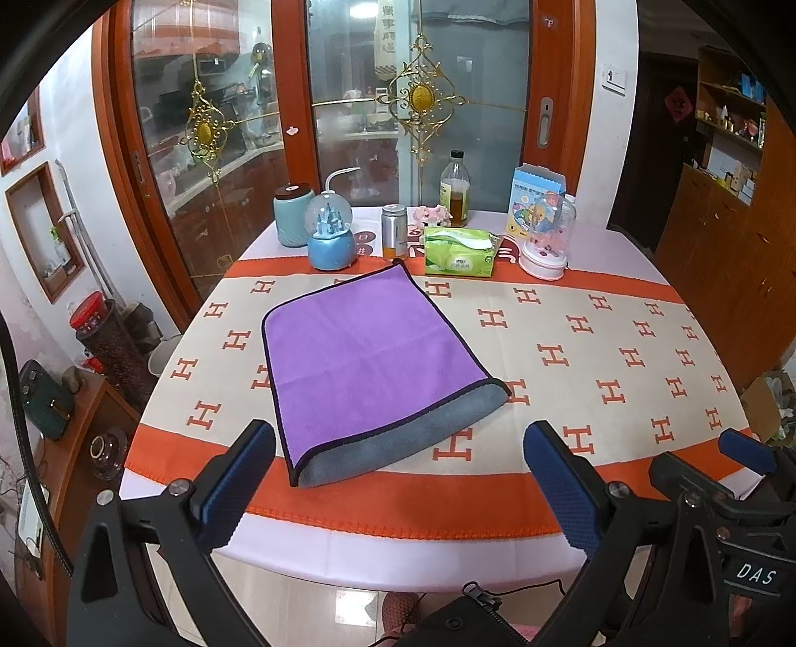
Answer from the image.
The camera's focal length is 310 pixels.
<question>If you need the longer item, which of the green tissue pack at column 460, row 252 or the purple towel at column 368, row 349 should you not choose?
(a) the green tissue pack
(b) the purple towel</question>
<answer>(a) the green tissue pack</answer>
<question>For a person standing opposite the camera and facing it, which side of the bottle at column 454, row 189 is the snow globe at column 331, row 239 on from their point of view, right or left?
(a) left
(b) right</question>
<answer>(b) right</answer>
